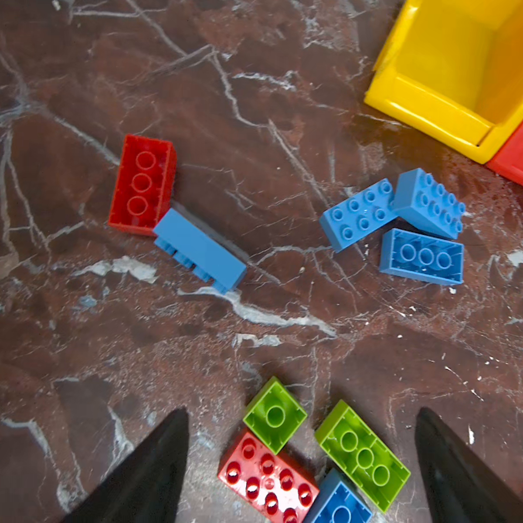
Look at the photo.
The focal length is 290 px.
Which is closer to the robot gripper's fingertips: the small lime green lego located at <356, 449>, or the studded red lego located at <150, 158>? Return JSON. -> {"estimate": "small lime green lego"}
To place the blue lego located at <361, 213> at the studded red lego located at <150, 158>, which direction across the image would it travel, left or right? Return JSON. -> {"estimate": "left"}
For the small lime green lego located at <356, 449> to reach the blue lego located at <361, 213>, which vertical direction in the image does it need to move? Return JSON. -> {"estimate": "up"}
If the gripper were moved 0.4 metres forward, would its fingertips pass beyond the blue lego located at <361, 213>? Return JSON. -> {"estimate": true}
